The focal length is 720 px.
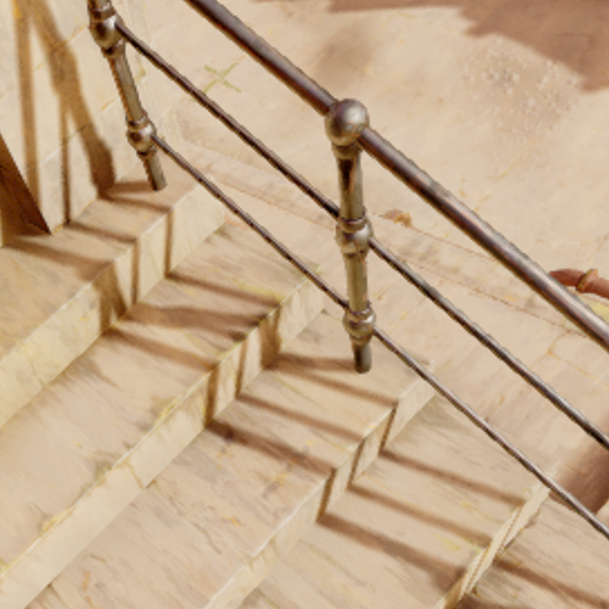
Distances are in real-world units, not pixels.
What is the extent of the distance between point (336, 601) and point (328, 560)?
14 cm

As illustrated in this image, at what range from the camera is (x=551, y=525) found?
261 cm

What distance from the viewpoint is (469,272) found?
22.2ft

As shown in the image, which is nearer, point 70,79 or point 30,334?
point 30,334

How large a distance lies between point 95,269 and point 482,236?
129 cm

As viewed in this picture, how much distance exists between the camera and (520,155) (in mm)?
10020

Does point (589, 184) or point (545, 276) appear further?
point (589, 184)

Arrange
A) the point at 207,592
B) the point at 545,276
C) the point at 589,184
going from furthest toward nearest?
the point at 589,184 > the point at 207,592 > the point at 545,276

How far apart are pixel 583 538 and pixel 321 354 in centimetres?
108

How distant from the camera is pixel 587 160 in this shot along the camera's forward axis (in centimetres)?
987

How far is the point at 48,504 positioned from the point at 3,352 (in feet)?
1.78

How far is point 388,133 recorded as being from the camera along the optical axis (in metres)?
10.4

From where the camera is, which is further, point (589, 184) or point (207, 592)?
point (589, 184)

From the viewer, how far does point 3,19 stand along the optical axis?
222 centimetres

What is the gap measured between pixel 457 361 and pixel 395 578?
403 centimetres

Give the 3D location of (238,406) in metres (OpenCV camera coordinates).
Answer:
(-0.24, 0.37, 2.56)

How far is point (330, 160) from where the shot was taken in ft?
33.4

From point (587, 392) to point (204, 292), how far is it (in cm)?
407

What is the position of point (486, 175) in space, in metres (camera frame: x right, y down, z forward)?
(2.09, -1.42, 9.89)

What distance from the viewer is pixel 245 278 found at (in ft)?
8.79

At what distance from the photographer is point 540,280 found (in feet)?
6.01

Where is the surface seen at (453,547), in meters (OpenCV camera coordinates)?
(0.47, 0.79, 2.32)

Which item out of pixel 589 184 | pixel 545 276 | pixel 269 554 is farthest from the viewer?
pixel 589 184
